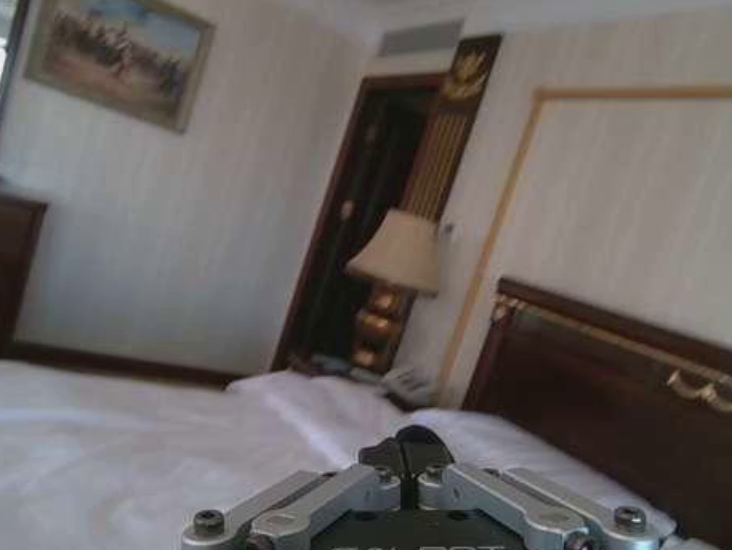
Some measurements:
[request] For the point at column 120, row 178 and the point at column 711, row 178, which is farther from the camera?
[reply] The point at column 120, row 178
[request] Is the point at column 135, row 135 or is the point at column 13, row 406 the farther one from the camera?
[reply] The point at column 135, row 135
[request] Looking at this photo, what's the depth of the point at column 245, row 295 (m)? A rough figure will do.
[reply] 4.0 metres
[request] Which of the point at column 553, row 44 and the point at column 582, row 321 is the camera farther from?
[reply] The point at column 553, row 44
